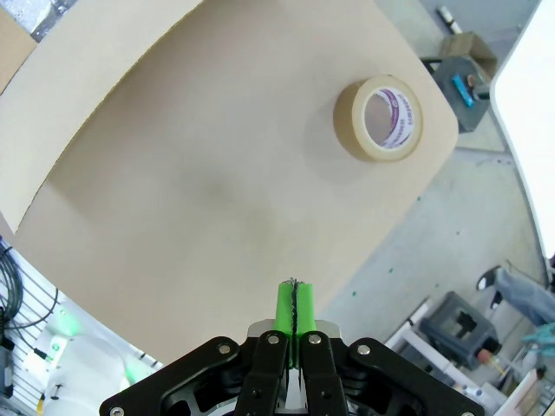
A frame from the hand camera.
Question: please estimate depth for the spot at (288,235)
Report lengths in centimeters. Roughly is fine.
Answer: It's roughly 42 cm from the lens.

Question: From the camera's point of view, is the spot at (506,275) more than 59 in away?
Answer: yes

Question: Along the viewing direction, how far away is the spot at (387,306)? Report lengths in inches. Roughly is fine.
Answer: 67 in.

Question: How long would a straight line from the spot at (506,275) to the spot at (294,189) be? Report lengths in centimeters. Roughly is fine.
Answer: About 239 cm.

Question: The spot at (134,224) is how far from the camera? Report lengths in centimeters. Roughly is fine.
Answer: Somewhere near 36 cm.

